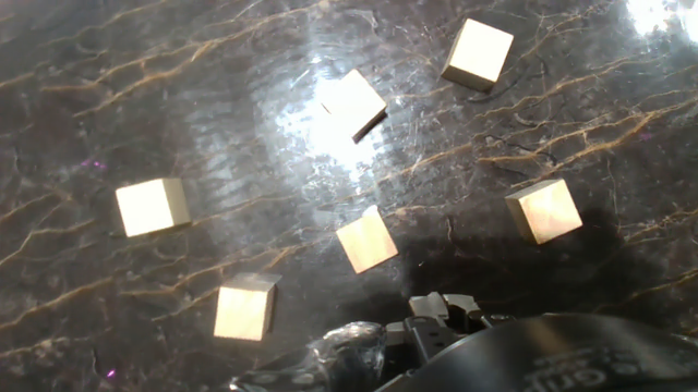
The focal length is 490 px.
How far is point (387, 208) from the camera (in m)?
0.333
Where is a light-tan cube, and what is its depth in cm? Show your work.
Location: (478, 53)
Edge pixels: (466, 85), (489, 26)
Apparent span = sqrt((489 - 466)^2 + (85 - 26)^2) = 63 px
True span: about 3.8 cm
Depth = focal length * true span / apparent span = 490 * 3.8 / 63 = 29.6 cm
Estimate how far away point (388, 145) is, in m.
0.331
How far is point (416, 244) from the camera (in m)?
0.333
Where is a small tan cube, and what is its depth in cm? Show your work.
Location: (541, 205)
Edge pixels: (533, 186), (555, 237)
Apparent span = sqrt((555 - 533)^2 + (237 - 186)^2) = 56 px
True span: about 3.4 cm
Depth = focal length * true span / apparent span = 490 * 3.4 / 56 = 29.8 cm
